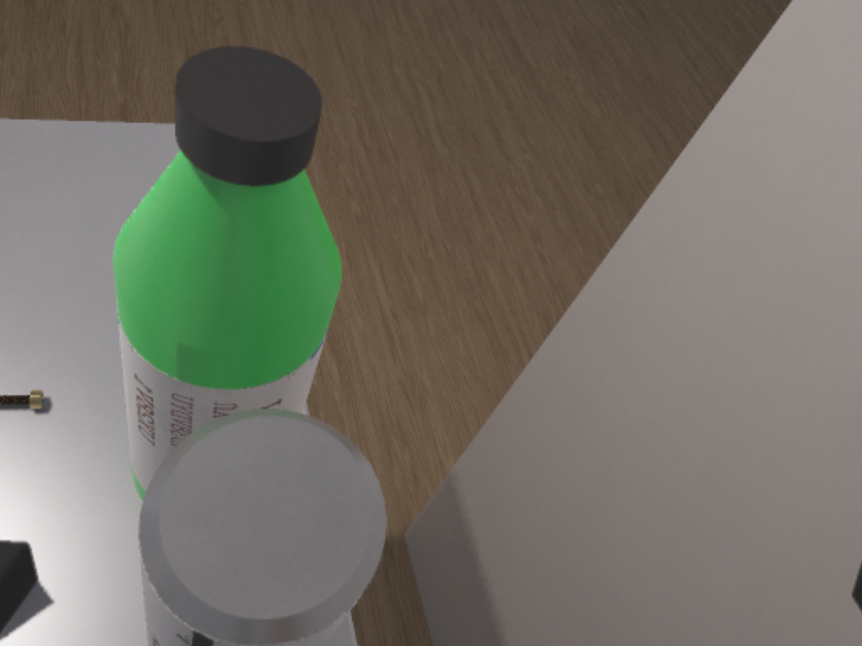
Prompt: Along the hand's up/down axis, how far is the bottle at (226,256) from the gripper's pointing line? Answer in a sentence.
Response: The gripper's vertical error to the bottle at (226,256), expressed in its own frame, is 16 mm up.

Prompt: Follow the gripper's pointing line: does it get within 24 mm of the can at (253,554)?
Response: No.

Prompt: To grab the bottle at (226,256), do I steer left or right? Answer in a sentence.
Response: The side of the gripper that the bottle at (226,256) is on is the left.

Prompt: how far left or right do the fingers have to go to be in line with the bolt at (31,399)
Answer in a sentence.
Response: Laterally, the bolt at (31,399) lies away from the gripper tips by 163 mm left.

